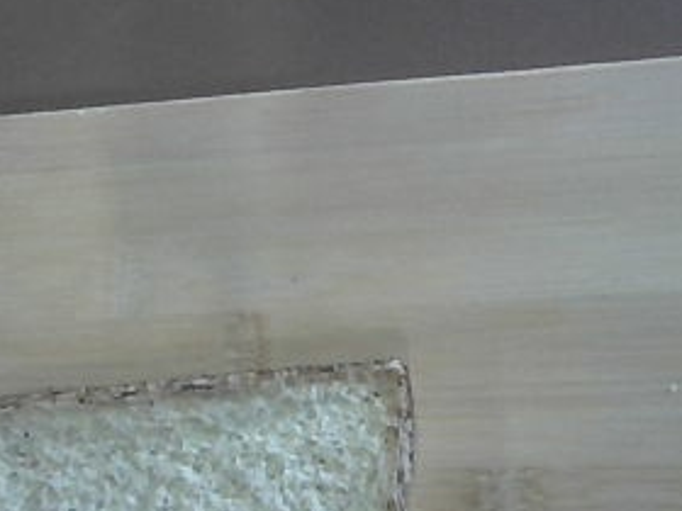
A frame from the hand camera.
What's the camera depth reading for pixel 115,293? (in meters) Leave out the unit.
0.281

how far away is pixel 132,349 from the camera in this shot
(in meters) Leave out the unit.
0.280

distance from pixel 522,251 to pixel 18,222? (in meters) Leave out the unit.
0.127

